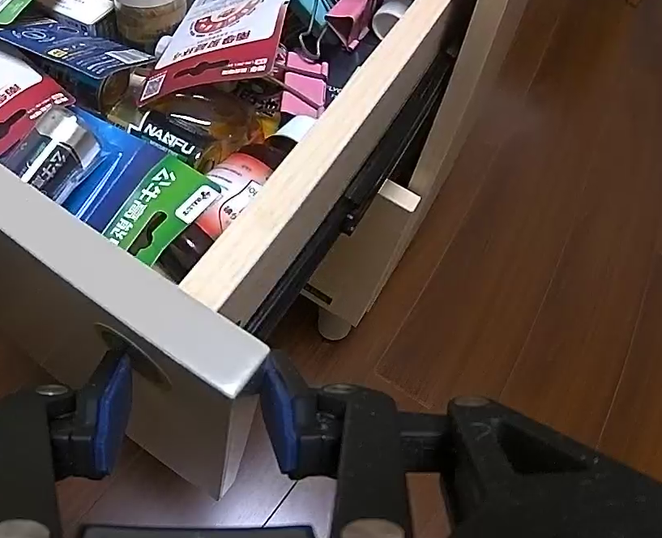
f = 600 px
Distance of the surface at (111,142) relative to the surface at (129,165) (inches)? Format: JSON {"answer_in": 0.7}
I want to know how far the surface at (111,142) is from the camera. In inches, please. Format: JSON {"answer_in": 10.8}
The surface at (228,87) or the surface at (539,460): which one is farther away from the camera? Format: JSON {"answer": "surface at (228,87)"}
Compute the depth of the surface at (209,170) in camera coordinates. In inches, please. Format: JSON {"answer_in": 12.0}
